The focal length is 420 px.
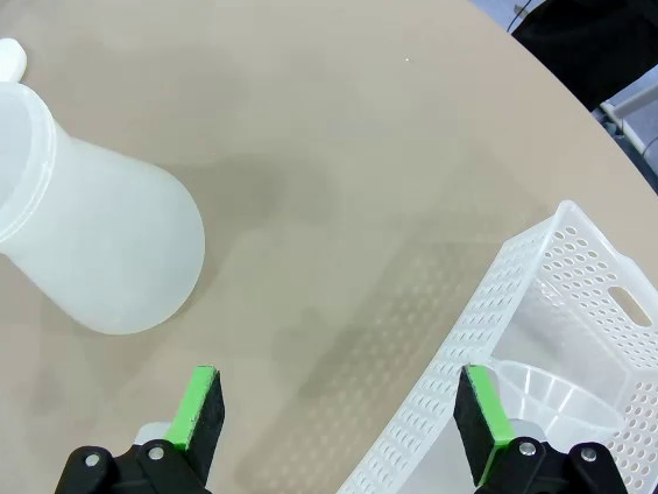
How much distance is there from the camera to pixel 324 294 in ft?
0.870

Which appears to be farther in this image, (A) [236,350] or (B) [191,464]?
(A) [236,350]

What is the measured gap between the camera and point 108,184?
0.140 metres

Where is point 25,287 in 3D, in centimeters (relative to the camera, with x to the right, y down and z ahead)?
(-20.2, 2.6, 23.0)

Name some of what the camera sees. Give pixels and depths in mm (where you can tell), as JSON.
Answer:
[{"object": "frosted conical flask", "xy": [77, 219], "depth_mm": 120}, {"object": "clear funnel", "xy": [554, 404]}]

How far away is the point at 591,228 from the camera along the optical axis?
22.4 cm

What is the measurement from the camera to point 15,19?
25.3 cm

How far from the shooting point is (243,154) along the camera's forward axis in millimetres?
270

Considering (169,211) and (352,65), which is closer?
(169,211)

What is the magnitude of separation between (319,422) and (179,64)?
0.263 metres

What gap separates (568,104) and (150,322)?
384 mm

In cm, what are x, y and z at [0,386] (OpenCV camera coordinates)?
(-22.4, 9.4, 21.5)

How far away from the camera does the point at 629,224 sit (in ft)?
1.066

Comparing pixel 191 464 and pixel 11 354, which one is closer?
pixel 191 464

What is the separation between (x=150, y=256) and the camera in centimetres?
18.4

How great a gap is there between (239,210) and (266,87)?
91 mm

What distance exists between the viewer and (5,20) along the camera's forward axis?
25.1 cm

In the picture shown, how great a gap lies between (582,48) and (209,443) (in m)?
0.798
